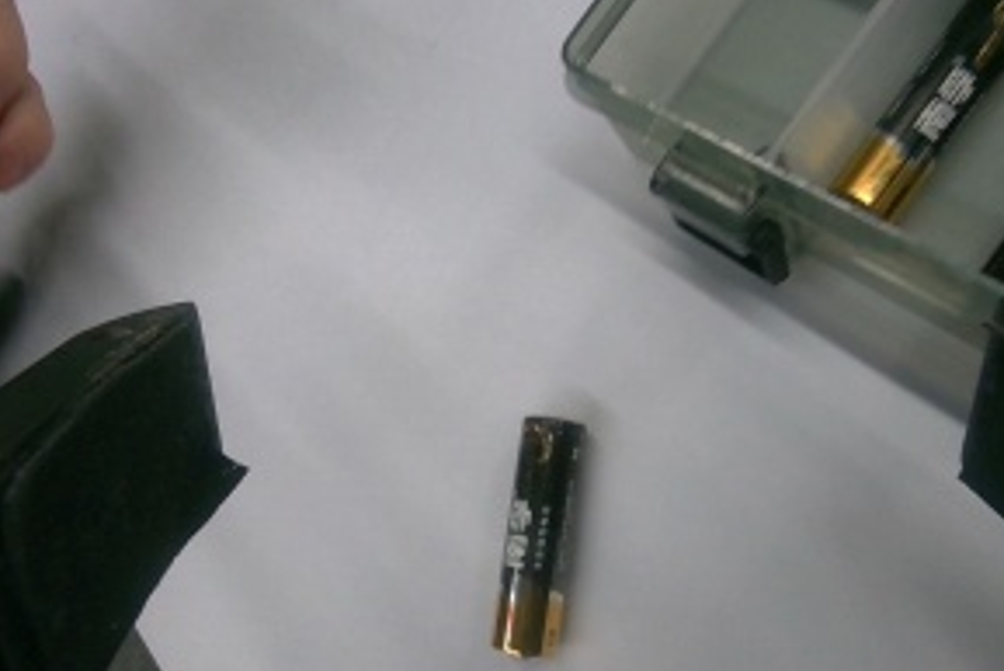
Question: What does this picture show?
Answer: It shows a gripper's view of a battery on a white surface near a clear divided box with batteries inside.

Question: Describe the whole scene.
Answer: A black-and-gold battery lies on a plain white surface, with a see-through plastic box at the upper right holding more of the same look. Dark gripper fingers reach in from the left and right edges. Part of a person's finger or hand shows at the upper left.

Question: Grasp planning: width of the loose black-and-gold battery at 536,533? Roughly is fine.
Answer: 12 mm

Question: How long is the loose black-and-gold battery at 536,533 please? Roughly is fine.
Answer: 49 mm

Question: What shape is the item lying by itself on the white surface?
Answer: A cylinder

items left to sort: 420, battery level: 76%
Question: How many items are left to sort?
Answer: 420 items

